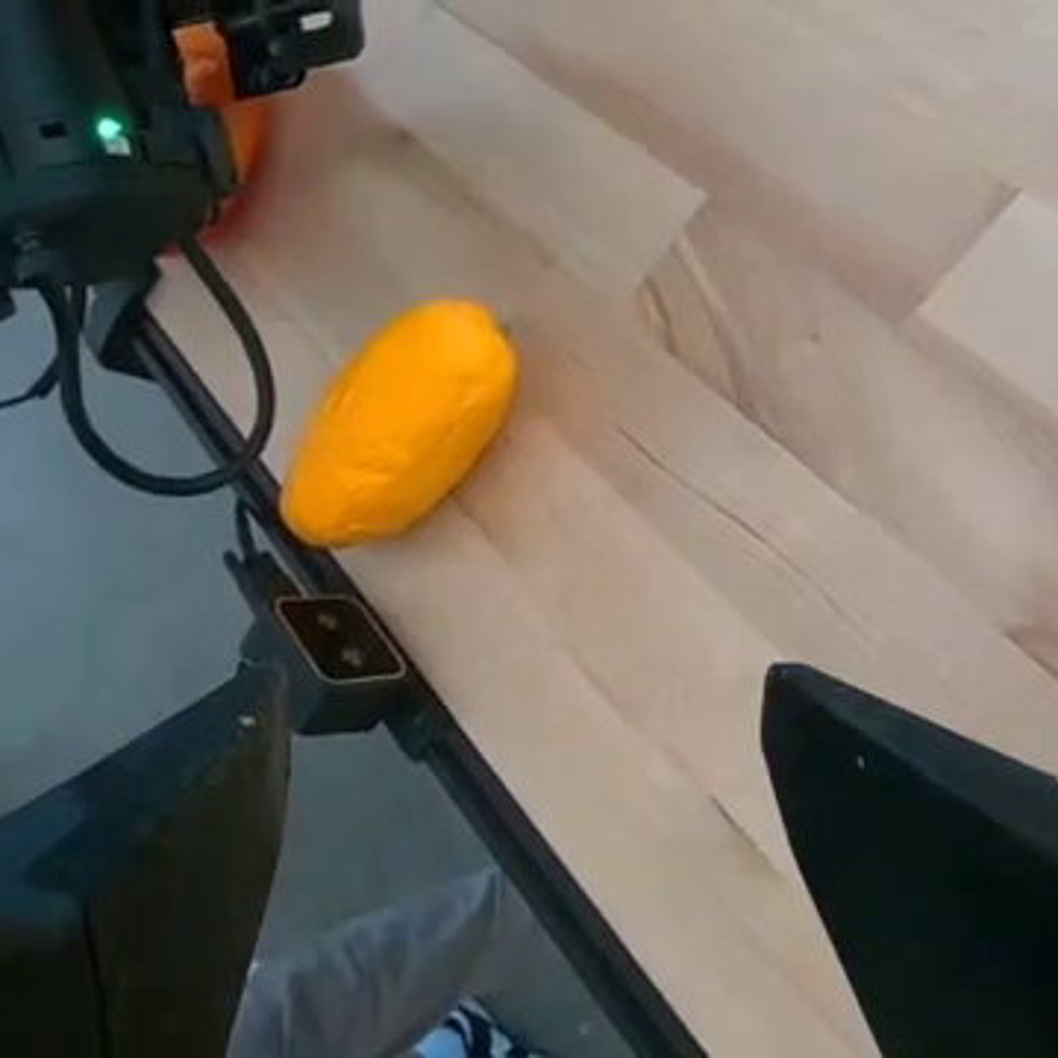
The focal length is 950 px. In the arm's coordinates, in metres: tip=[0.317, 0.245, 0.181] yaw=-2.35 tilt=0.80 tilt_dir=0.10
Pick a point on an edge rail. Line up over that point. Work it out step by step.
Edge rail: at (515, 841)
Spot straight below the gripper: (930, 666)
Offset right in the picture ≈ -0.136 m
Offset up in the picture ≈ -0.063 m
Picture right, in the arm's axes = (cos(yaw), sin(yaw)) = (cos(-2.35), sin(-2.35)) = (-0.703, -0.711)
Picture up, in the arm's axes = (-sin(yaw), cos(yaw)) = (0.711, -0.703)
Move = offset right * picture right + offset up * picture up = -0.136 * (-0.703, -0.711) + (-0.063) * (0.711, -0.703) = (0.051, 0.141) m
Goal = tip + move = (0.317, 0.245) + (0.051, 0.141) = (0.368, 0.386) m
Distance to move = sqrt(0.051^2 + 0.141^2) = 0.150 m
Lined up to begin with (within 0.02 m)? 0.150 >= 0.02, so no
